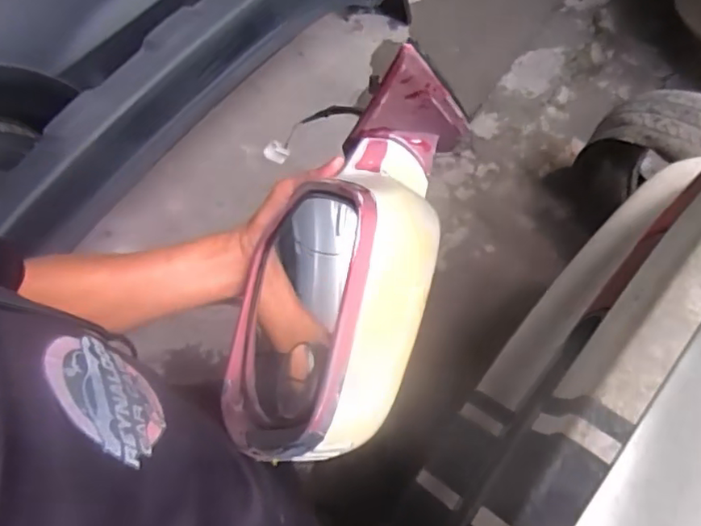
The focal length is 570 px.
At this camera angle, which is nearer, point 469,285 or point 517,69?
point 469,285

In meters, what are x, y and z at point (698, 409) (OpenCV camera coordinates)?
(0.221, 0.093, 0.356)

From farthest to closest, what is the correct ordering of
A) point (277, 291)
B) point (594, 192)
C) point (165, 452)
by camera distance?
point (594, 192), point (277, 291), point (165, 452)

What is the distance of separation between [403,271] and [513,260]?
1.231 meters

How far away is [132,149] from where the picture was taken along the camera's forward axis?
4.045 feet

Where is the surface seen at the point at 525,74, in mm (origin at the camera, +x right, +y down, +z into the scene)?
(553, -594, 1790)

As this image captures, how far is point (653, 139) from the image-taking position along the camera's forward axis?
1.220 metres

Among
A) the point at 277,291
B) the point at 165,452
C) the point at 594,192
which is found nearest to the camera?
the point at 165,452

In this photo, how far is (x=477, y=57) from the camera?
1.997m

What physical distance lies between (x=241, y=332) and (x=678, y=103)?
1.132 meters

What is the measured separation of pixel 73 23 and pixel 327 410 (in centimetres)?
115.4

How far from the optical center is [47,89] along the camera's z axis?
4.033ft

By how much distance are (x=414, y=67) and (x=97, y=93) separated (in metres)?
0.955

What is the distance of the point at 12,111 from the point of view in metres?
1.220

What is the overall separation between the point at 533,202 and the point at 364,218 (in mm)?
1334

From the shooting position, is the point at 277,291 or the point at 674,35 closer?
the point at 277,291

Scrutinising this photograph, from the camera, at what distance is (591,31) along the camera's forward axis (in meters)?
1.756

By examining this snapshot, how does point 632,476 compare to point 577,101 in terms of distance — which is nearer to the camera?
point 632,476

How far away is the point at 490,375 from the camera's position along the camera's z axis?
951 mm

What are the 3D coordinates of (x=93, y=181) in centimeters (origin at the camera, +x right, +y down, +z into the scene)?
(-54.6, -17.4, 123.5)

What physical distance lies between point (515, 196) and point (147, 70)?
1.014 metres

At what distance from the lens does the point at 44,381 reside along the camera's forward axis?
10.60 inches

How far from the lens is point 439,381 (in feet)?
4.933
